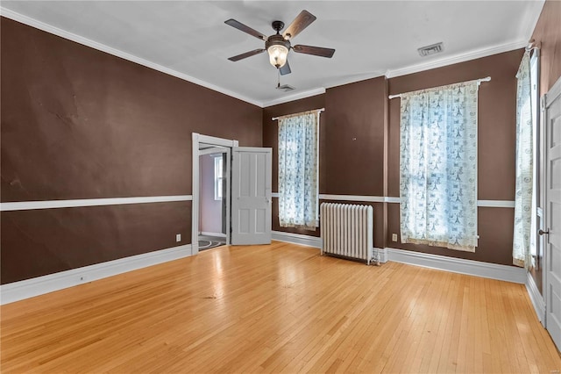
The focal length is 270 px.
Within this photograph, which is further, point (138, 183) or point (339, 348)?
point (138, 183)

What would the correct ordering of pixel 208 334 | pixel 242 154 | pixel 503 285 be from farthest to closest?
pixel 242 154 → pixel 503 285 → pixel 208 334

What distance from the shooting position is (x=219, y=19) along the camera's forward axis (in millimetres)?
3010

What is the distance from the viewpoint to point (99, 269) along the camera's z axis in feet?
11.8

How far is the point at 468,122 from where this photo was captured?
371 centimetres

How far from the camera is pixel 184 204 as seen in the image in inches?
183

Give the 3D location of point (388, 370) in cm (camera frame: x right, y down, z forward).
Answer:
(75, 127, 185)

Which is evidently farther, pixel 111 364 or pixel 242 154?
pixel 242 154

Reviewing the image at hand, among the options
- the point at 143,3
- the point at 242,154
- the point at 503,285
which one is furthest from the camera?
the point at 242,154

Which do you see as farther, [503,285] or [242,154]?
[242,154]

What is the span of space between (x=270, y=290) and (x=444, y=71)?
157 inches

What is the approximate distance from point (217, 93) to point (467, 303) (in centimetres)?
502

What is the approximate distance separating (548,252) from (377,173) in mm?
2351

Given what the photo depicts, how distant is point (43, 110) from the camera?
123 inches

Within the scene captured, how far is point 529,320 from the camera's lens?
8.20ft

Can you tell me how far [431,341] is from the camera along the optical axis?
86.3 inches

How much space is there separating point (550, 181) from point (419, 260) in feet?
7.20

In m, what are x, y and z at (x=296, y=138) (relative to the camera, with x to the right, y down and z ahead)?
(0.34, -1.01, 5.57)

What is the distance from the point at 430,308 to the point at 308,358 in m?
1.57

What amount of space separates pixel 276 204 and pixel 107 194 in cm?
327

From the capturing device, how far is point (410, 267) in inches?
163

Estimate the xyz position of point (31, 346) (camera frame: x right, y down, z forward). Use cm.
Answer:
(-199, 127, 213)

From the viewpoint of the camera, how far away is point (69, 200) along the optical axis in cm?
334
